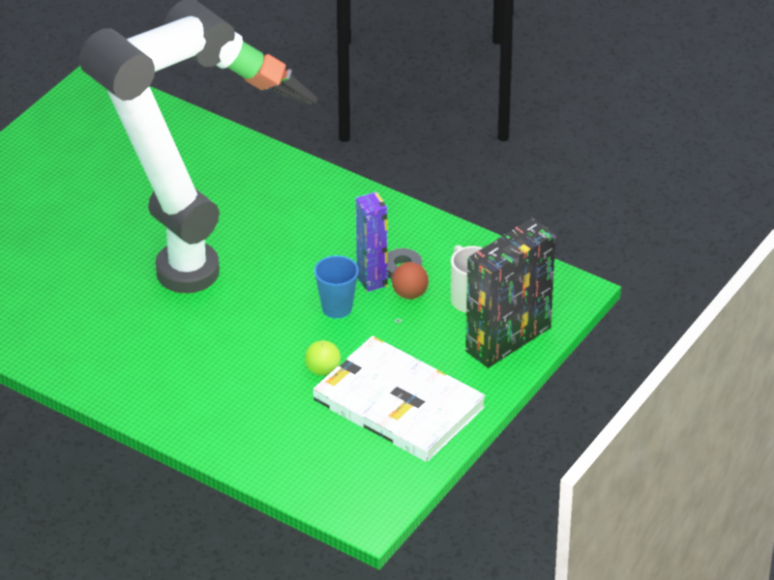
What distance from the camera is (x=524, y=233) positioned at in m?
4.848

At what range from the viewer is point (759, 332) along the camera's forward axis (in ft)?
15.386

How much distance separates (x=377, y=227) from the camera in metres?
4.976

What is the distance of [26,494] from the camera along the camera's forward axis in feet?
19.354

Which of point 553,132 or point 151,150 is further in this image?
point 553,132

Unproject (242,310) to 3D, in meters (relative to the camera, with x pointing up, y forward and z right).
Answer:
(-0.037, 5.034, -0.258)

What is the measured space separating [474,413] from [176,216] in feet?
2.077

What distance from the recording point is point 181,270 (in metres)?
5.059

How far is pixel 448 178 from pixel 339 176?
4.481ft

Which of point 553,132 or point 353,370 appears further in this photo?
point 553,132

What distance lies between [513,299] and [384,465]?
37.3 cm

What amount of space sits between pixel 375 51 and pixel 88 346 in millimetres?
2217

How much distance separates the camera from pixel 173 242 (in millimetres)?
5020

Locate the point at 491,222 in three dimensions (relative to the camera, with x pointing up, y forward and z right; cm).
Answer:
(15.6, 653.5, 24.3)

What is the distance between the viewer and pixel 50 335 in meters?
4.987

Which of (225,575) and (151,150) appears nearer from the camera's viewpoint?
(151,150)

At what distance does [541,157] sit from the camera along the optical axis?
671.0 centimetres
